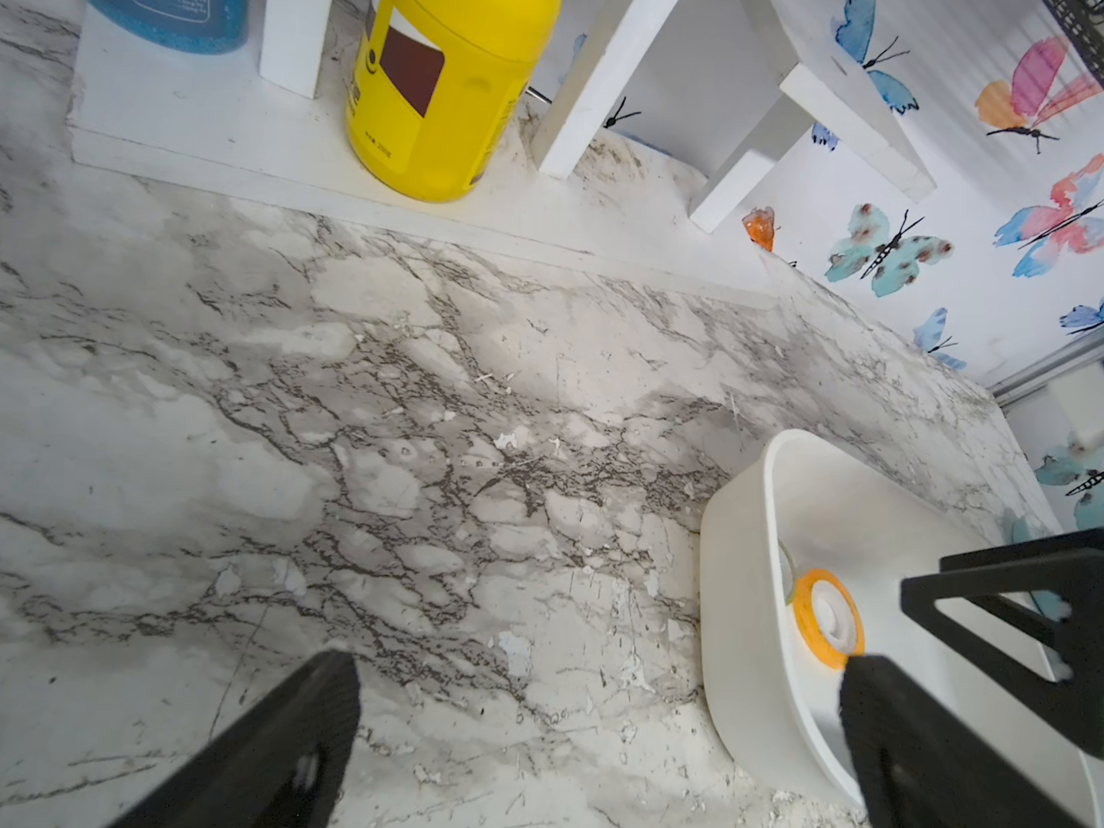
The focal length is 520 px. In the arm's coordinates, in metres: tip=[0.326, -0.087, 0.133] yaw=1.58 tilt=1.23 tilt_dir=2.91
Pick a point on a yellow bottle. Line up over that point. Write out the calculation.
Yellow bottle: pixel (465, 1)
Where the gripper would land: (399, 752)
Offset right in the picture ≈ -0.063 m (as if seen from straight overhead; perspective puts the point's pixel right of the landing spot)
Offset up in the picture ≈ 0.215 m
Picture right, in the arm's axes = (cos(yaw), sin(yaw)) = (cos(1.58), sin(1.58)) = (-0.009, 1.000)
Picture up, in the arm's axes = (-sin(yaw), cos(yaw)) = (-1.000, -0.009)
Move = offset right × picture right + offset up × picture up = -0.063 × (-0.009, 1.000) + 0.215 × (-1.000, -0.009) = (-0.214, -0.065) m
Goal = tip + move = (0.326, -0.087) + (-0.214, -0.065) = (0.112, -0.152) m
Length of the move = √((-0.214)² + (-0.065)²) = 0.224 m
Lined up to begin with (within 0.02 m)? 0.224 ≥ 0.02, so no
